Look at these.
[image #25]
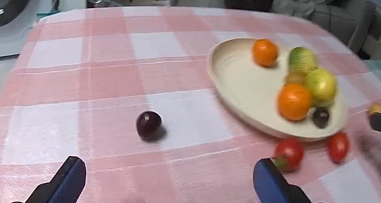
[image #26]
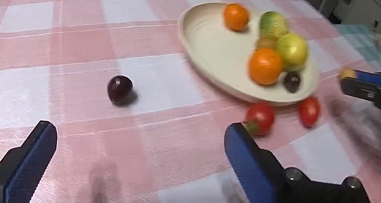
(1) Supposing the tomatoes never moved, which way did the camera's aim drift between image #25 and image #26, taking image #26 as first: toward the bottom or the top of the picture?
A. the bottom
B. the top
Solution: B.
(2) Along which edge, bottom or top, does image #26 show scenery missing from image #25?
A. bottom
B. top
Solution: A.
